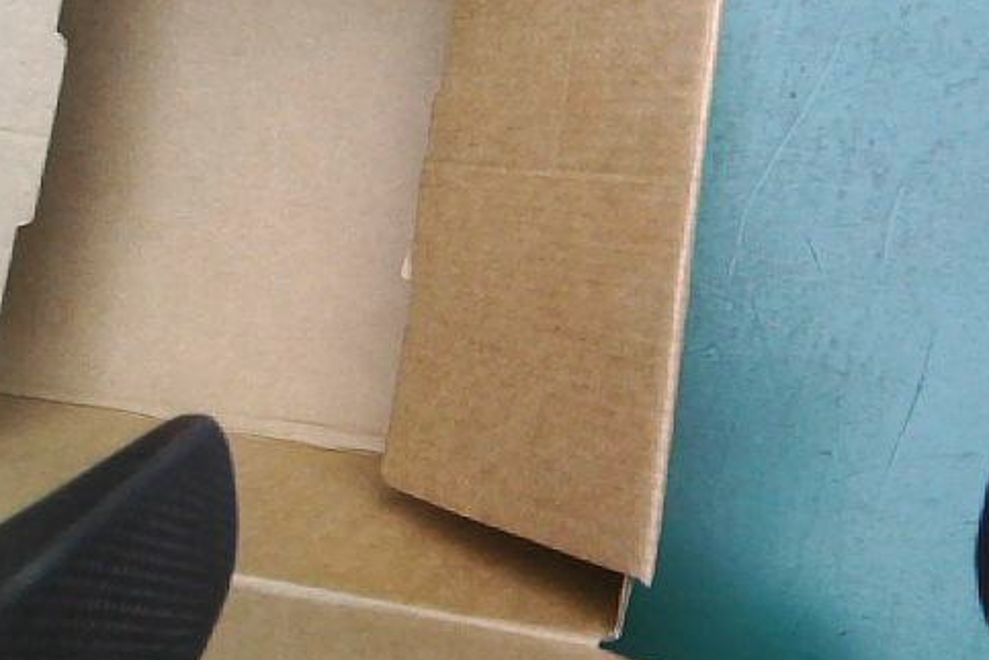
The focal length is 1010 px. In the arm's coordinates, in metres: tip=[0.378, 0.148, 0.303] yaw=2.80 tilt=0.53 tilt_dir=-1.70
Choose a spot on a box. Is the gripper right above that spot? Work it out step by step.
Box: pixel (267, 242)
Where the gripper would land: (657, 447)
Offset right in the image ~ -0.144 m
Offset up in the image ~ 0.060 m
Image right, in the arm's axes = (cos(yaw), sin(yaw)) = (cos(2.80), sin(2.80)) = (-0.942, 0.335)
Image up, in the arm's axes = (-sin(yaw), cos(yaw)) = (-0.335, -0.942)
Move = offset right * image right + offset up * image up = -0.144 * (-0.942, 0.335) + 0.060 * (-0.335, -0.942) = (0.116, -0.105) m
Target = tip + move = (0.378, 0.148) + (0.116, -0.105) = (0.494, 0.043) m
Length of the move = sqrt(0.116**2 + (-0.105)**2) = 0.156 m
Lined up (within 0.02 m)? 0.156 >= 0.02, so no
